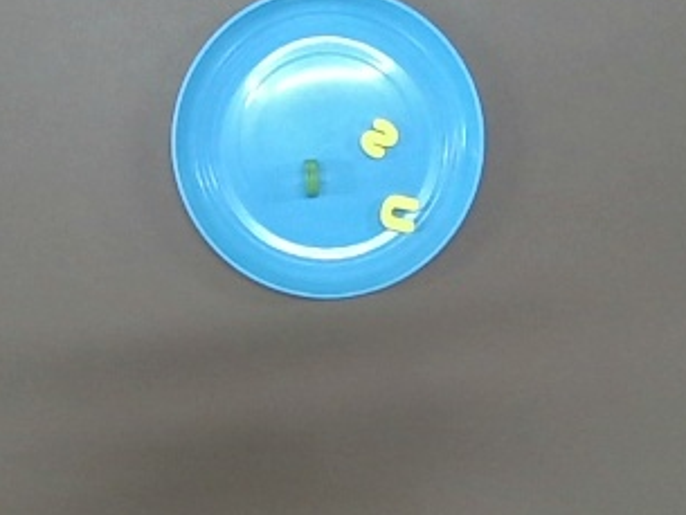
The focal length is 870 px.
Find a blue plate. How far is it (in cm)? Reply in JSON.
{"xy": [327, 133], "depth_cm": 57.2}
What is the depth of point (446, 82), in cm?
55.9
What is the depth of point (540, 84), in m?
0.577
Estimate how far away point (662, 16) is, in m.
0.575
